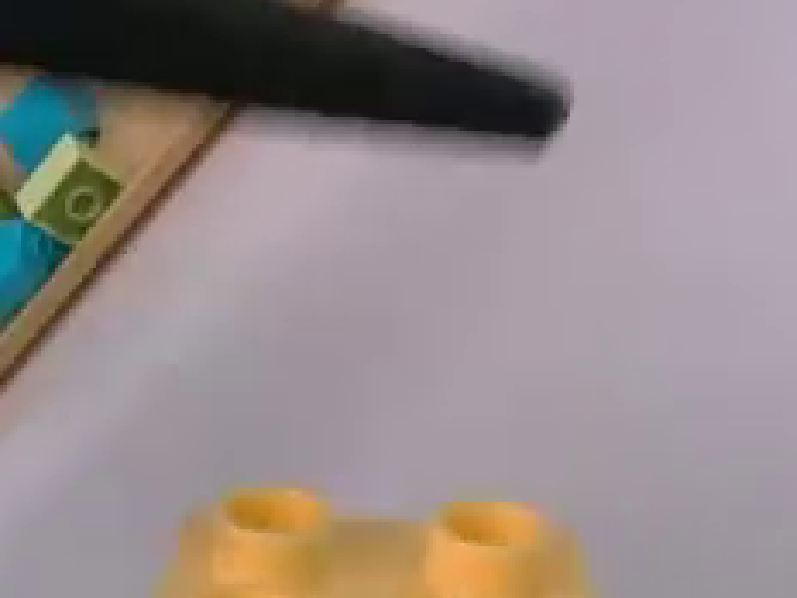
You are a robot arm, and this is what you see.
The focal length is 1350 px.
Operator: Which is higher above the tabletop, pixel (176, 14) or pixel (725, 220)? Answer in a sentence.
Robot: The one that's higher is pixel (176, 14).
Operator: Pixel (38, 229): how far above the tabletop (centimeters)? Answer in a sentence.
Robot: Measured up from the tabletop, pixel (38, 229) is at 2.5cm.
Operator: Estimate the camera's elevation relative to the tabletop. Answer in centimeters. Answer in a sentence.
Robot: The camera is 25.1cm above the tabletop.
